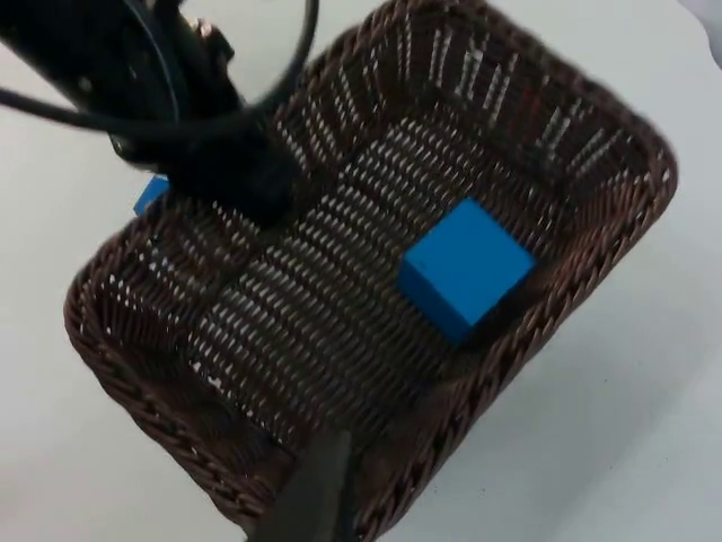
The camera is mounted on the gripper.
Q1. Camera distance of pixel <360, 443>?
A: 119.7 cm
B: 40.2 cm
C: 69.3 cm
D: 23.3 cm
A1. B

Q2. Pixel <360, 443> and pixel <229, 86>: distance?
A: 11.0 cm
B: 21.1 cm
A2. B

Q3. need distance pixel <604, 190> to pixel <27, 87>
A: 274.0 cm
B: 146.7 cm
C: 42.1 cm
D: 78.6 cm
A3. C

Q4. closer one? pixel <241, 200> / pixel <604, 190>
A: pixel <241, 200>
B: pixel <604, 190>
A4. A

